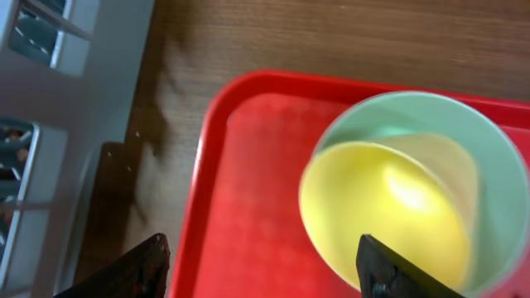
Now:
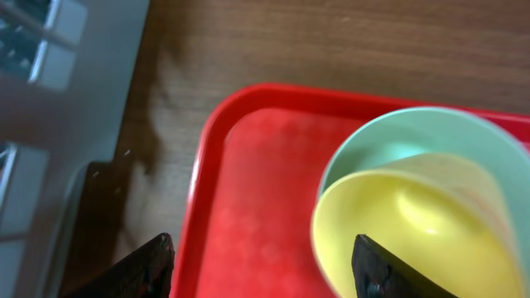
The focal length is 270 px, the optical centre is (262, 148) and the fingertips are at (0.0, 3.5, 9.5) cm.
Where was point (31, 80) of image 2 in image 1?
[51, 66]
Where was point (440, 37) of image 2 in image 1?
[436, 24]
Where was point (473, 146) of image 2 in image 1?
[455, 128]
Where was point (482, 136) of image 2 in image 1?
[464, 120]
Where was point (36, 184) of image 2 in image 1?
[57, 161]
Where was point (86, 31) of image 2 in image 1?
[99, 22]
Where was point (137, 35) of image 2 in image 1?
[145, 24]
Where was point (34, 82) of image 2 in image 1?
[54, 68]
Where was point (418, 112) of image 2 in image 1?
[404, 96]
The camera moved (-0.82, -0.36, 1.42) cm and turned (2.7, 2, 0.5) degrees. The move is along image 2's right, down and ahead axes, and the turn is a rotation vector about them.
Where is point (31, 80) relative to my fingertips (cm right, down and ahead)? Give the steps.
Same point in image 1: (51, 66)
Lens distortion: small
Without the rotation = (51, 66) rotated by (-2.7, -2, -0.5) degrees = (38, 79)
Disparity in x = 38 - 31 = 7 px, too small to triangulate
Depth by eye ~ 14.6 cm
Right of the camera ~ -12.7 cm
Down from the camera ~ -3.7 cm
Offset = (right, down, depth) - fingertips = (-12.7, -3.7, 14.6) - (0.0, 3.5, 9.5) = (-12.7, -7.2, 5.1) cm
Between the fingers? no
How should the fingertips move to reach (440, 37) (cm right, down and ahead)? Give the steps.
Same point in image 1: (436, 24)
Lens distortion: small
Without the rotation = (436, 24) rotated by (-2.7, -2, -0.5) degrees = (419, 40)
Disparity in x = 419 - 440 = -21 px
Pixels from centre = 419 - 262 = 157 px
Depth = (focal length * move right - pixels from centre * move ahead) / disparity = (270 * (-0.82) - 157 * 1.42) / (-21) = (-221.4 - 222.94) / (-21) = -444.34 / (-21) = 21.2 cm
Right of the camera ~ 14.3 cm
Down from the camera ~ -8.8 cm
Offset = (right, down, depth) - fingertips = (14.3, -8.8, 21.2) - (0.0, 3.5, 9.5) = (14.3, -12.3, 11.7) cm
Between the fingers? no
